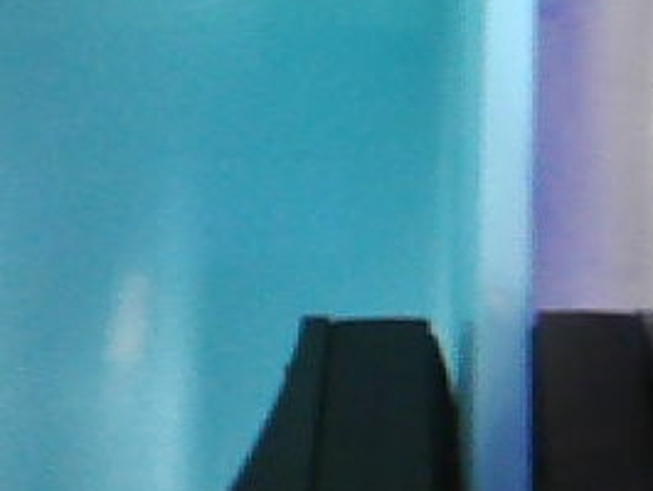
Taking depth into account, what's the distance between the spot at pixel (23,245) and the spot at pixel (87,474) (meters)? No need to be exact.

Approx. 0.04 m

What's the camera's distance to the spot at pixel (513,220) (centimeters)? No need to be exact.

Approx. 11 cm

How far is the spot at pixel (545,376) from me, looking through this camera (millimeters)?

Approx. 100 mm

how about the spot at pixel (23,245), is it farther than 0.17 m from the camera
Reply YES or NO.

YES

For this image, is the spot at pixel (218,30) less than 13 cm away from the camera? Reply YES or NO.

NO

